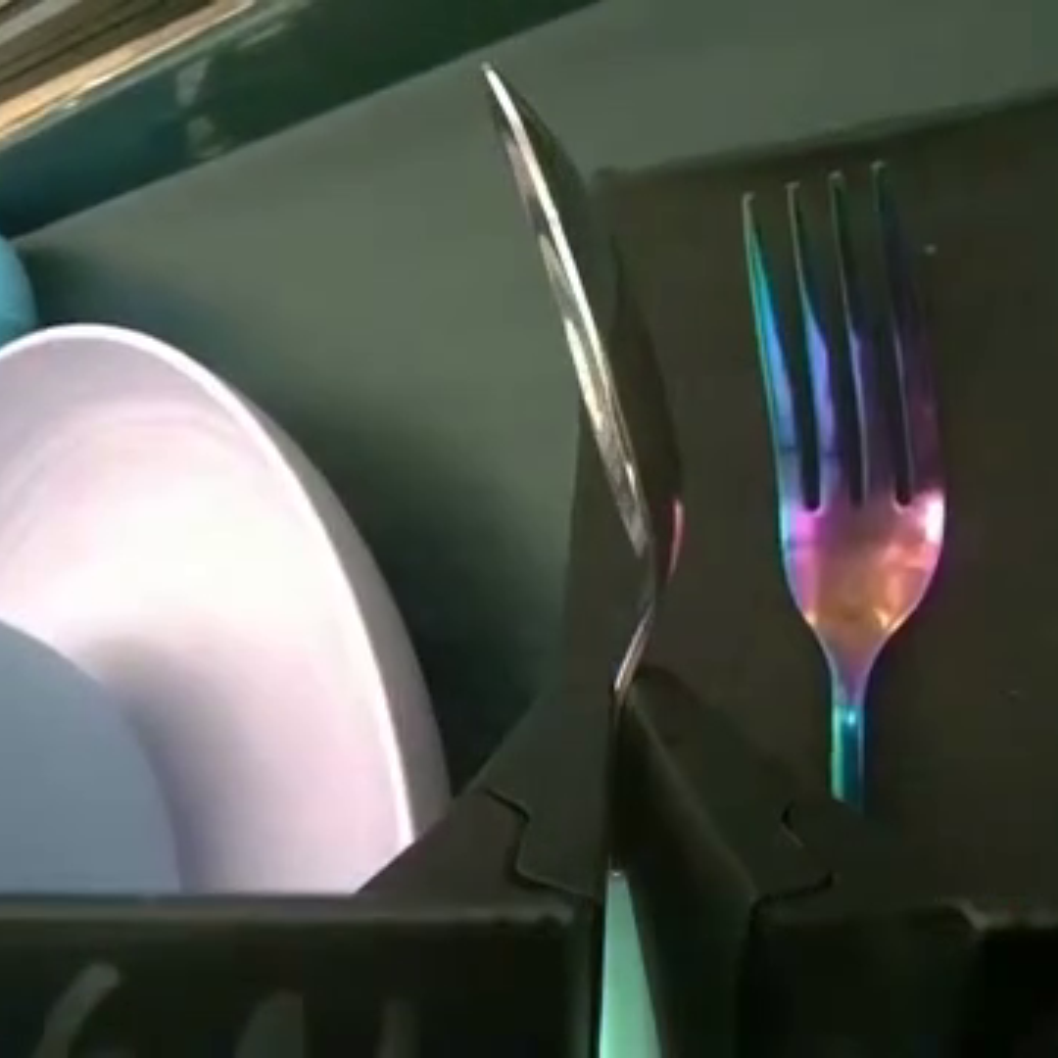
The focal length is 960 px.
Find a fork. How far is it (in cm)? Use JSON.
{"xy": [856, 468], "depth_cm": 15.0}
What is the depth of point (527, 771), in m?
0.077
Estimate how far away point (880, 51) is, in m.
0.156
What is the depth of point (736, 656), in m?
0.161
